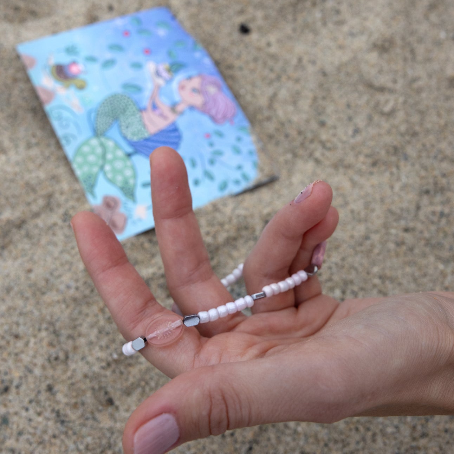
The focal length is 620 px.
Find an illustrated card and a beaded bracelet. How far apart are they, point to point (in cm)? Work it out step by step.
Illustrated card: at (141, 113), depth ≈ 27.8 cm
Beaded bracelet: at (231, 304), depth ≈ 19.7 cm
Offset in the image plane ≈ 8.0 cm
Depth offset = 27.8 − 19.7 = 8.1 cm
Distance = √(offset in the image plane² + depth offset²) = √(8.0² + 8.1²) = 11.4 cm
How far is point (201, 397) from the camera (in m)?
0.149
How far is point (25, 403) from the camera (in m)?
0.217
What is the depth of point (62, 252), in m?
0.244
